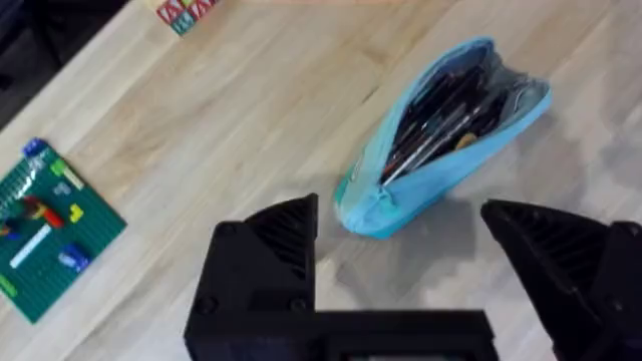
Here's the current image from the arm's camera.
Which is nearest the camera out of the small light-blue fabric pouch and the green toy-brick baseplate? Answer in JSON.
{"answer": "small light-blue fabric pouch"}
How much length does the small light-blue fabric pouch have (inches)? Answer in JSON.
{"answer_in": 9.0}
